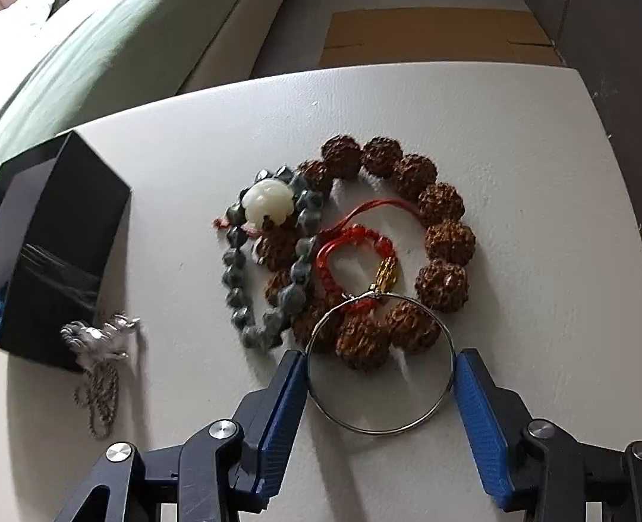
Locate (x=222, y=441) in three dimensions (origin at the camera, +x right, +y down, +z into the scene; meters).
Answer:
(-0.024, 0.041, 0.076)

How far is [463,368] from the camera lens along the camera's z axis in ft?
0.337

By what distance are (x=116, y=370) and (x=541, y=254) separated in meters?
0.196

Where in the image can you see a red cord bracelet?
[352,244]

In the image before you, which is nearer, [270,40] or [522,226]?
[522,226]

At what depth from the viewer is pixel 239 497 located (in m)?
0.065

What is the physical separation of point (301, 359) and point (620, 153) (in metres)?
0.751

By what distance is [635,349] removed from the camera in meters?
0.095

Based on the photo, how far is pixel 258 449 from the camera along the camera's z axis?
0.074 metres

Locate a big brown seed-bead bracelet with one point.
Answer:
(441, 238)

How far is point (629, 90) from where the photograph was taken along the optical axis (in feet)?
1.455

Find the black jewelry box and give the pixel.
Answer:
(57,244)

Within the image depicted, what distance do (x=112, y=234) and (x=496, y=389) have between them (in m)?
0.202

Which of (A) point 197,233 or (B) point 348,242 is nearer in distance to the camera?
(B) point 348,242

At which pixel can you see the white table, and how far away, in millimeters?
(551, 333), 110 millimeters

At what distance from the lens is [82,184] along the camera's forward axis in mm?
161

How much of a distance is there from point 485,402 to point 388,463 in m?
0.048

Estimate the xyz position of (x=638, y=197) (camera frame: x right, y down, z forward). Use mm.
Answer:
(566, -122, 471)

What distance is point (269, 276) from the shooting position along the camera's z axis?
0.151 m

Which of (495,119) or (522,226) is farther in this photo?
(495,119)

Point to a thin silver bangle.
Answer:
[380,362]

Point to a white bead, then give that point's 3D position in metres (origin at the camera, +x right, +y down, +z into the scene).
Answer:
(268, 205), at (-0.019, -0.020, 0.129)

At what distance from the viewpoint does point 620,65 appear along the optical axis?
0.451m
